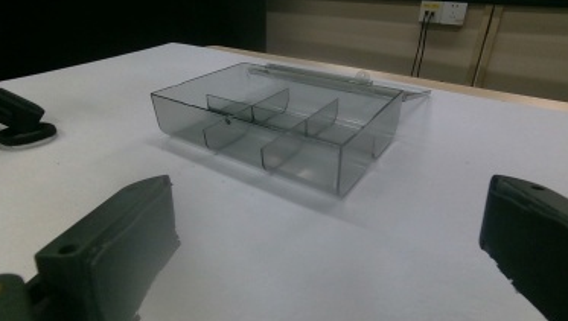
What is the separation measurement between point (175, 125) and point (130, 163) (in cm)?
4.8

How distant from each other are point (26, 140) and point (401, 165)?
1.083ft

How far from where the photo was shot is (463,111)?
1.138 feet

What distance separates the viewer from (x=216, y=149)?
0.882ft

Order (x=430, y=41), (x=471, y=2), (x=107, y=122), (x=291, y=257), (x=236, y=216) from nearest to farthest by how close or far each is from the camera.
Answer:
(x=291, y=257)
(x=236, y=216)
(x=107, y=122)
(x=471, y=2)
(x=430, y=41)

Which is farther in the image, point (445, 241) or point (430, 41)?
point (430, 41)

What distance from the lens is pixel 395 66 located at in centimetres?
146.9

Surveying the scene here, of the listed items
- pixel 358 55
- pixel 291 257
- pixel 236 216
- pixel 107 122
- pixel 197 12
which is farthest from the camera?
pixel 358 55

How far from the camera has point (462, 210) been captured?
0.686 feet

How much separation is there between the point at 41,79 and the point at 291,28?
136.2cm

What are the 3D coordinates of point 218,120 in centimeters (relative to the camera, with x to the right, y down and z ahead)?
(-4.8, -2.9, 24.7)

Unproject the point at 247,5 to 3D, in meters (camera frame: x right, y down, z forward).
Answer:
(-0.133, -0.571, 1.228)

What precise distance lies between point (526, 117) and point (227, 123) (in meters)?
0.30

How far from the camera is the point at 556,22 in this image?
3.674 ft

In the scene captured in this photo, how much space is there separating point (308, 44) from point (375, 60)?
1.153 ft

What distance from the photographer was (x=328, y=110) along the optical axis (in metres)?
0.31

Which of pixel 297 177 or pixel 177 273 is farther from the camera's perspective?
pixel 297 177

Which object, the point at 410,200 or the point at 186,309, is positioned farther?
the point at 410,200

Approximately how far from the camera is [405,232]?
195 mm

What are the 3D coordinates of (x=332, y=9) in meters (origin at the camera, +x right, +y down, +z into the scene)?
(0.224, -0.690, 1.511)

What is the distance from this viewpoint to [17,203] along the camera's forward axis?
0.23 meters

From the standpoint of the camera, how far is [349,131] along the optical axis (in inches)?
12.05

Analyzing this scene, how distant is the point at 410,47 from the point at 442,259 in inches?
55.67
